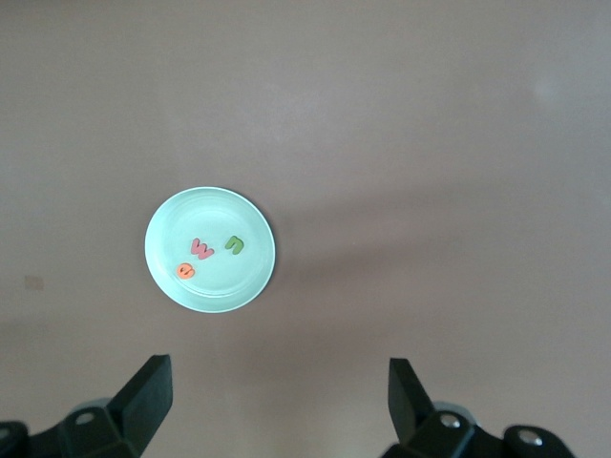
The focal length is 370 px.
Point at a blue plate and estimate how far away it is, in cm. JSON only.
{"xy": [208, 242], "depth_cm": 58.2}
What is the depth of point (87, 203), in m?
0.58
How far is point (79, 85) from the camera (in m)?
0.54
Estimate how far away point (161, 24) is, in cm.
52.3
